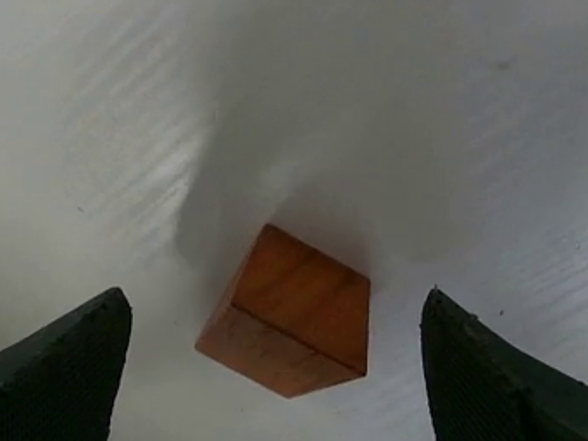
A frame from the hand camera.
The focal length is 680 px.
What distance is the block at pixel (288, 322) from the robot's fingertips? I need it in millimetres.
7 millimetres
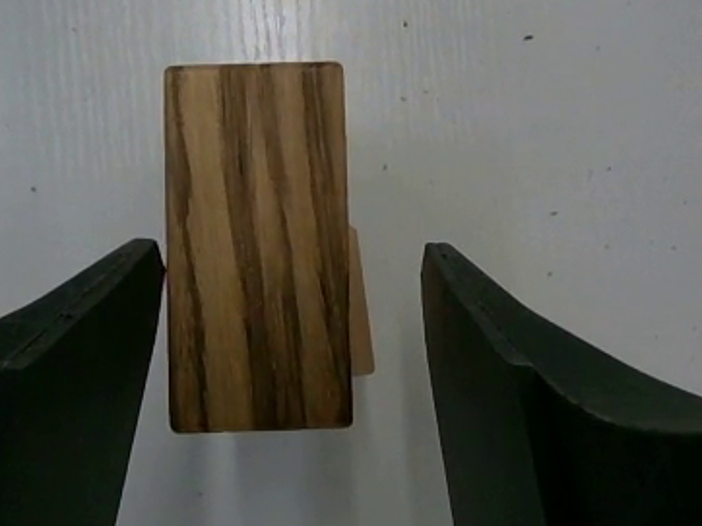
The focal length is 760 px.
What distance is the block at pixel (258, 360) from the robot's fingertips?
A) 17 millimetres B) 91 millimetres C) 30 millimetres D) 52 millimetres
C) 30 millimetres
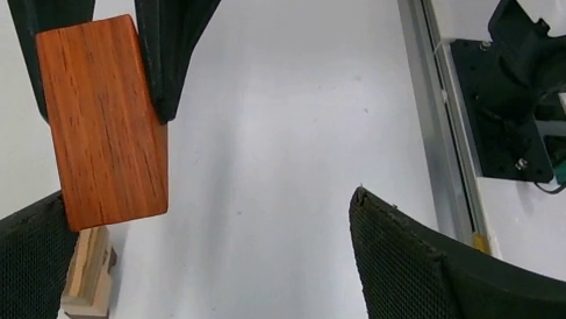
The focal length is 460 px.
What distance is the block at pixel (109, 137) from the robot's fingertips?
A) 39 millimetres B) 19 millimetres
A) 39 millimetres
